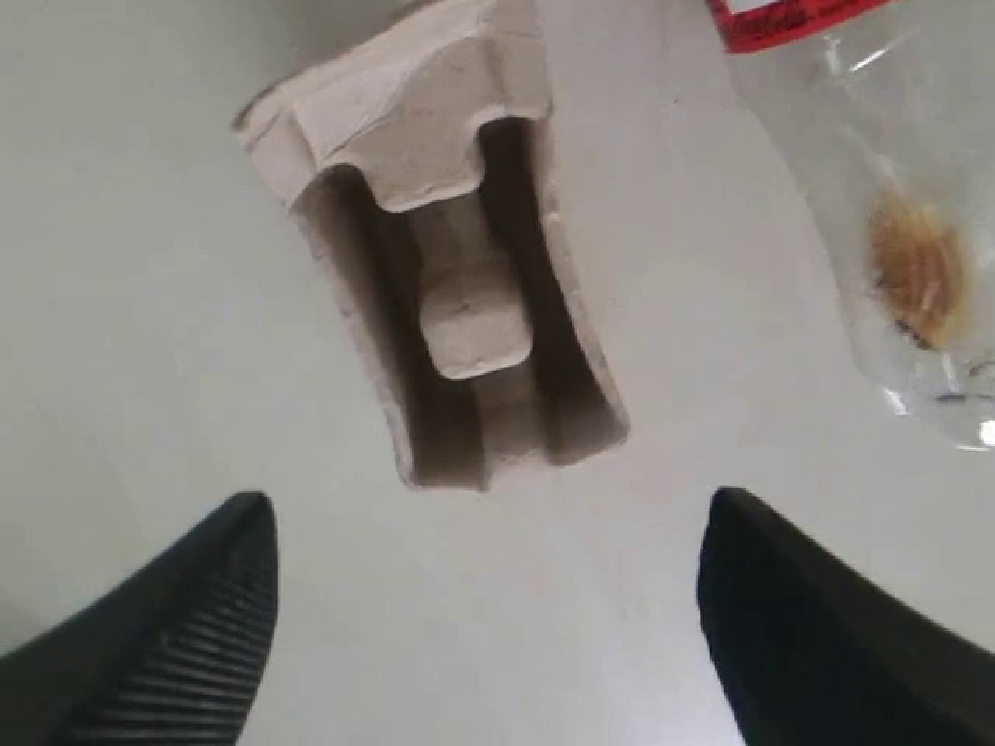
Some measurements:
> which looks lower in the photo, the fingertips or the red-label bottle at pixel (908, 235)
In the photo, the fingertips appear lower than the red-label bottle at pixel (908, 235).
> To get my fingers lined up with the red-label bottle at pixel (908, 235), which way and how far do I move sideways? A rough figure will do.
I need to move sideways to line up with the red-label bottle at pixel (908, 235), and the move is 5 in right.
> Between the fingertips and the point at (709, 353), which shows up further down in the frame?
The fingertips are further down in the frame.
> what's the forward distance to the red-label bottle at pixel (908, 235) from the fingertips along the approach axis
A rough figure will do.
The along-axis distance from the fingertips to the red-label bottle at pixel (908, 235) works out to 5 in.
